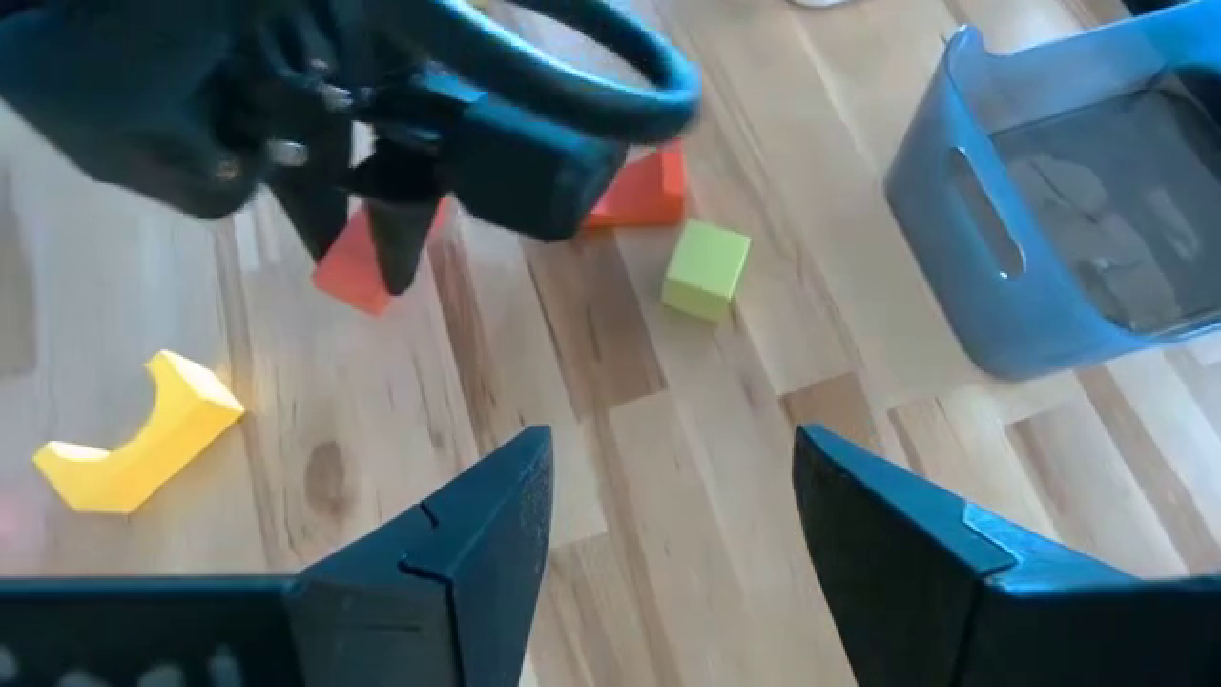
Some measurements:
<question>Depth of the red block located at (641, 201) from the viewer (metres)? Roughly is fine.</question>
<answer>roughly 0.29 m</answer>
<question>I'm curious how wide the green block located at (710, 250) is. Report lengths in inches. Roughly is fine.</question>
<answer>roughly 1 in</answer>
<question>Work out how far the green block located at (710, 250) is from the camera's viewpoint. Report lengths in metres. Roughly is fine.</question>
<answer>roughly 0.27 m</answer>
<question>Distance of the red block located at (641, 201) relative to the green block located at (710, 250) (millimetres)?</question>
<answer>roughly 45 mm</answer>
